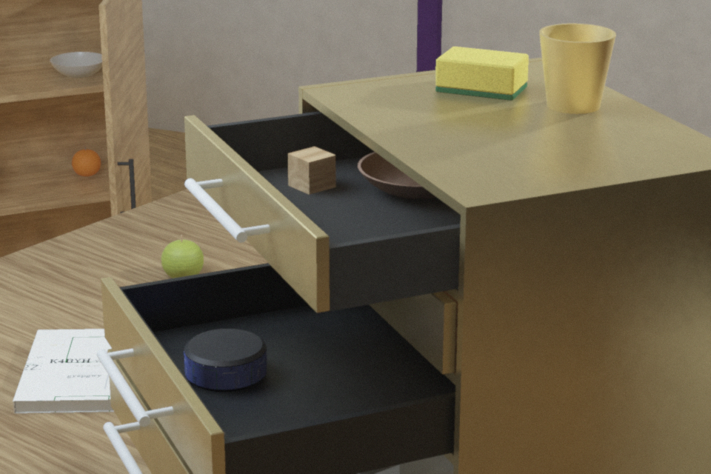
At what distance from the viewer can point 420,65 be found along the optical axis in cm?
478.7

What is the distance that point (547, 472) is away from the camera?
154.2 cm

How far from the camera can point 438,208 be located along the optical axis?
1.63m

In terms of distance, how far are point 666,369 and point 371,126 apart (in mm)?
382

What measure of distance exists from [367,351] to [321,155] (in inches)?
8.56

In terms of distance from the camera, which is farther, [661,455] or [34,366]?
[34,366]

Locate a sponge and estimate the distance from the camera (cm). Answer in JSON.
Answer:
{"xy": [481, 73], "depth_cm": 169.8}

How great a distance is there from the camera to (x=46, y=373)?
202.0cm

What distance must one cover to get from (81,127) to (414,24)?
1216mm

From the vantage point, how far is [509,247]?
1.43 metres

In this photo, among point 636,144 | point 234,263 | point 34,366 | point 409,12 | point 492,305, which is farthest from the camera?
point 409,12

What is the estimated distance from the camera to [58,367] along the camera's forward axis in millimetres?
2036

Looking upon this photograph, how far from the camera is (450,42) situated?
186.18 inches

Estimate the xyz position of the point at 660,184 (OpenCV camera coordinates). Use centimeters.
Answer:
(28.3, -4.9, 147.5)

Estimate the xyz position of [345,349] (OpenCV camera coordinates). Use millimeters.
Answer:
(-11, 122, 1708)

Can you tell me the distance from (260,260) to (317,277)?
103.9 centimetres

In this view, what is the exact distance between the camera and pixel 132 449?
6.159 ft

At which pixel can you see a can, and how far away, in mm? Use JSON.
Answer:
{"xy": [225, 360], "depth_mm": 1606}

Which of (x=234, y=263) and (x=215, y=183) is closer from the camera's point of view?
(x=215, y=183)
